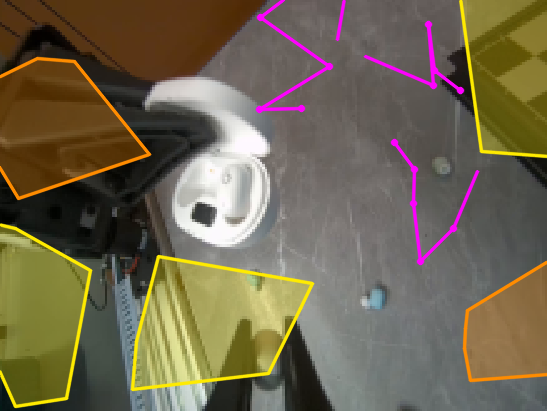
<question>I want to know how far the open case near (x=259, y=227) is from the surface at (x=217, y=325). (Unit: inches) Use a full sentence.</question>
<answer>The actual distance between the open case near (x=259, y=227) and the surface at (x=217, y=325) is close to 12 inches.</answer>
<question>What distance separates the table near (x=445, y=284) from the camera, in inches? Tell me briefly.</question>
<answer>The depth of the table near (x=445, y=284) is 10 inches.</answer>
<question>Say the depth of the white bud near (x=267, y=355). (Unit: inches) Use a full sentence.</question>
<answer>The range from the camera to the white bud near (x=267, y=355) is 3 inches.</answer>
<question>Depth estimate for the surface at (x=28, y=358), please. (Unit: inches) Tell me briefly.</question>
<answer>The surface at (x=28, y=358) sits 18 inches from the camera.</answer>
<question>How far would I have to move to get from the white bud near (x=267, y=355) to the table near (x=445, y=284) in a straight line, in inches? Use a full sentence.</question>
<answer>The straight-line distance between the white bud near (x=267, y=355) and the table near (x=445, y=284) is 10 inches.</answer>
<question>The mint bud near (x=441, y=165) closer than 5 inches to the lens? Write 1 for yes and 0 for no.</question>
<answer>0</answer>
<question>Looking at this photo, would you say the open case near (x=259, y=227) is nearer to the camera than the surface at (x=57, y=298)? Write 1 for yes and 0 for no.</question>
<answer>1</answer>
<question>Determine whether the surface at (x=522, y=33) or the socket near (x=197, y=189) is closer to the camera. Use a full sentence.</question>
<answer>For the surface at (x=522, y=33) versus the socket near (x=197, y=189), closer to the camera is the socket near (x=197, y=189).</answer>
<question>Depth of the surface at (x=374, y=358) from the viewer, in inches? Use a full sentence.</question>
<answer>From the viewpoint of this photo, the surface at (x=374, y=358) is 10 inches away.</answer>
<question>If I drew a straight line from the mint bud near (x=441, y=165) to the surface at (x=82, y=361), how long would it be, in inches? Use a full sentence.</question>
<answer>The segment joining the mint bud near (x=441, y=165) and the surface at (x=82, y=361) has a length of 25 inches.</answer>
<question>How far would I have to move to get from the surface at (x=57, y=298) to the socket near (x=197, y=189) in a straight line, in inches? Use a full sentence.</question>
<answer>From the surface at (x=57, y=298) to the socket near (x=197, y=189) it is 25 inches.</answer>
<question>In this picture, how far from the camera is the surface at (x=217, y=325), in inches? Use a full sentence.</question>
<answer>The distance between the lens and the surface at (x=217, y=325) is 13 inches.</answer>
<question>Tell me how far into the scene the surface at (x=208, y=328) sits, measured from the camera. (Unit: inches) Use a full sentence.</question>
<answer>In this image, the depth of the surface at (x=208, y=328) is roughly 13 inches.</answer>
